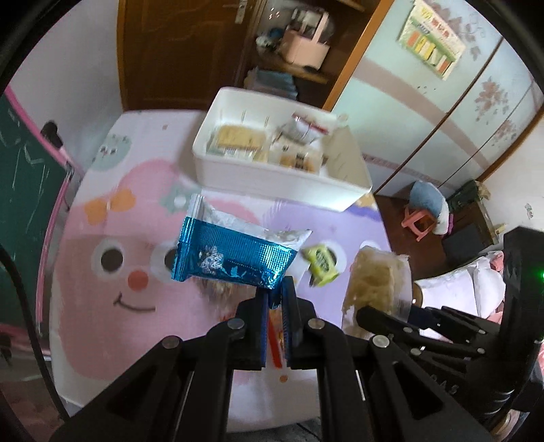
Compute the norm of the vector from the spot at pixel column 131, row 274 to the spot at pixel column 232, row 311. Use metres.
0.161 metres
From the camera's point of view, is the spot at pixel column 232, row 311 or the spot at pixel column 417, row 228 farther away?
the spot at pixel column 417, row 228
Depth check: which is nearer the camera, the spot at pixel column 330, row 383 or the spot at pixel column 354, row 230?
the spot at pixel column 330, row 383
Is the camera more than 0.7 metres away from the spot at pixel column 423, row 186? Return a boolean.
true
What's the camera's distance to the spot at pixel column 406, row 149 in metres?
1.085 metres
